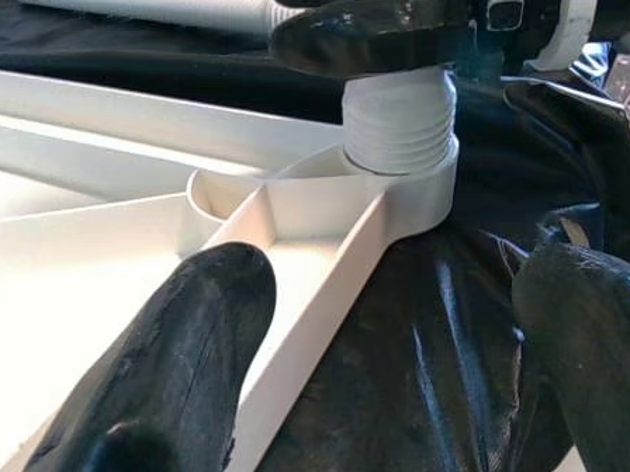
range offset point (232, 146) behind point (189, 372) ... 22.6 centimetres
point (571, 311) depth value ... 8.3 centimetres
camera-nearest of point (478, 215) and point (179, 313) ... point (179, 313)
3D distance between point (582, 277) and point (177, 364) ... 5.7 centimetres
